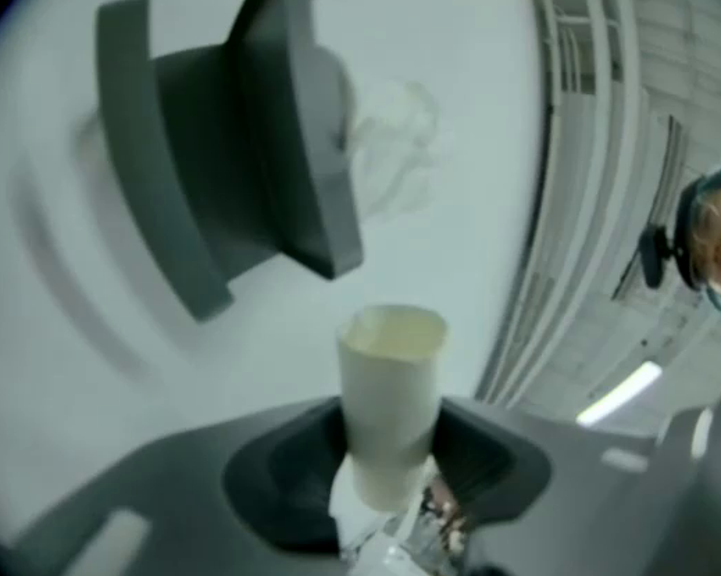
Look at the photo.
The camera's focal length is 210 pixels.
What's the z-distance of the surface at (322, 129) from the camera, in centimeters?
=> Its depth is about 8.1 centimeters.
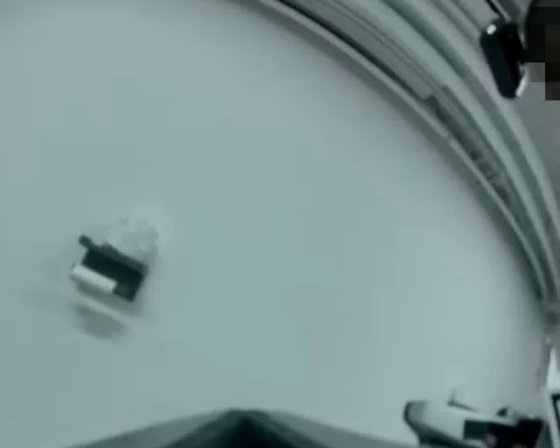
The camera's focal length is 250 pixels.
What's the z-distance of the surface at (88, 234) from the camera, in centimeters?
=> Its depth is about 54.2 centimeters.
